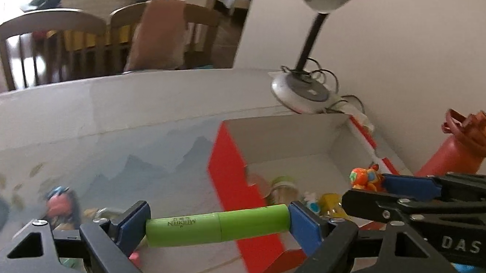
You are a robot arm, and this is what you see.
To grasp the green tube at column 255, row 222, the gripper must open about 15 millimeters.
